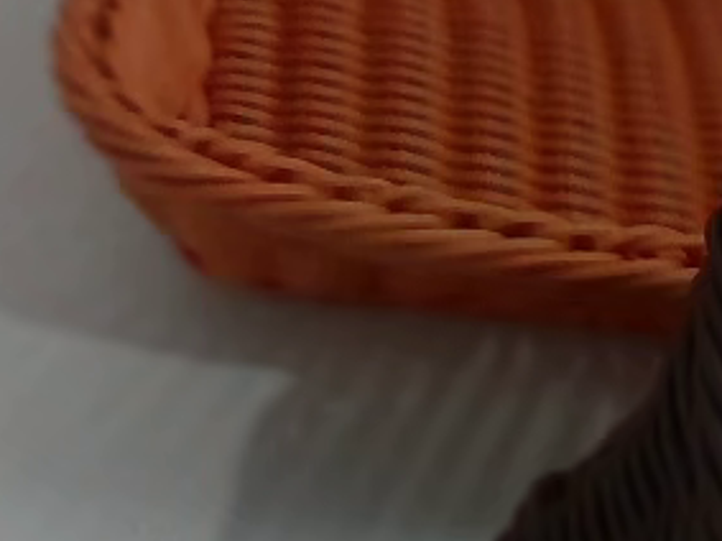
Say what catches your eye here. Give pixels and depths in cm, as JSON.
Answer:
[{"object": "orange basket", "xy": [613, 57], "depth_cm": 47.6}]

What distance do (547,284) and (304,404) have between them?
77 millimetres

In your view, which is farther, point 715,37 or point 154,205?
point 715,37

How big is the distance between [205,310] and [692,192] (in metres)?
0.15

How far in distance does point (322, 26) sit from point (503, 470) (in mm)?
147

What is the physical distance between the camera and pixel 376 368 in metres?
0.41

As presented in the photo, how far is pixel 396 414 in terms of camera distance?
1.325 ft

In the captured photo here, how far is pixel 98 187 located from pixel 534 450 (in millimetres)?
139

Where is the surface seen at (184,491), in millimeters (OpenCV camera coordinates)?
(-43, 54, 382)

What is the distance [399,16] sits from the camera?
0.47m

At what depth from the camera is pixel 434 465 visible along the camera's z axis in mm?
397

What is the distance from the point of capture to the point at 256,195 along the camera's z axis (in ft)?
1.11

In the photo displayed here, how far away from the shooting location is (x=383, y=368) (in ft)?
1.35

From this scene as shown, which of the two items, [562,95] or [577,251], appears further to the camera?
[562,95]

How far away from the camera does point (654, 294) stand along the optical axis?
1.203 feet

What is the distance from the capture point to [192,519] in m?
0.38

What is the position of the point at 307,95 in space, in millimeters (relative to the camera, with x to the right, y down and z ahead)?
(-15, -50, 442)
